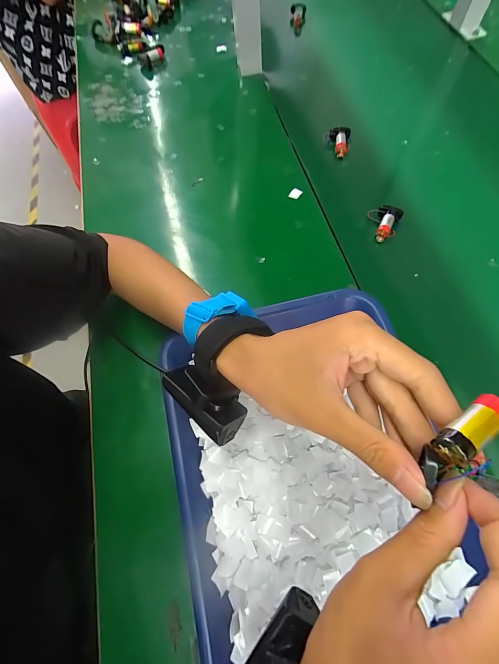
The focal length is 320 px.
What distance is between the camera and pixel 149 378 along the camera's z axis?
1.170 feet

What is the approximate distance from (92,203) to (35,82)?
3.054 feet

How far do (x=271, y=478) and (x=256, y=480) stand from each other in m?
0.014

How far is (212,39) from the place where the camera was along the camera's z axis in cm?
66.1

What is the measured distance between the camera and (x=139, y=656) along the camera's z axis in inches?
10.30

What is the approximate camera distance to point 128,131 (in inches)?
21.58

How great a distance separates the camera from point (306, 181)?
1.601 feet

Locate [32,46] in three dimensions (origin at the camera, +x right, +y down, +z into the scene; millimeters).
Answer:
(-623, -820, 905)

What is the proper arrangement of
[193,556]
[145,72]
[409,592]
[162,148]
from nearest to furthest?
[409,592] < [193,556] < [162,148] < [145,72]

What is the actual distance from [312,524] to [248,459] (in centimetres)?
7.9

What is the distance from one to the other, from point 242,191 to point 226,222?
0.226 feet

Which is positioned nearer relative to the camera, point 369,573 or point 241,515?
point 369,573

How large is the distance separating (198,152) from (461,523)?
1.864 feet

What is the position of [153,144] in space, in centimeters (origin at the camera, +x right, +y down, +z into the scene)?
(-16.1, -31.7, 53.1)

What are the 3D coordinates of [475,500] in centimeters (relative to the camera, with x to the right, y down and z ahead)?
(10.1, 7.6, 14.1)

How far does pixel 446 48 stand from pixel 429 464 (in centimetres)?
83.4

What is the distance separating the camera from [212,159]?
51.3 cm

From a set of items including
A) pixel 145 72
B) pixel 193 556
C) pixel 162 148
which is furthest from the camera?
pixel 145 72

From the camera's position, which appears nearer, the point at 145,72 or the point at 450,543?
the point at 450,543

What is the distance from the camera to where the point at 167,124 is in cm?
56.1

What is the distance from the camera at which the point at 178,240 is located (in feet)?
1.436

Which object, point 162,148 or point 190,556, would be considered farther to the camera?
point 162,148

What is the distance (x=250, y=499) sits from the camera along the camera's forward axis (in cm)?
29.1
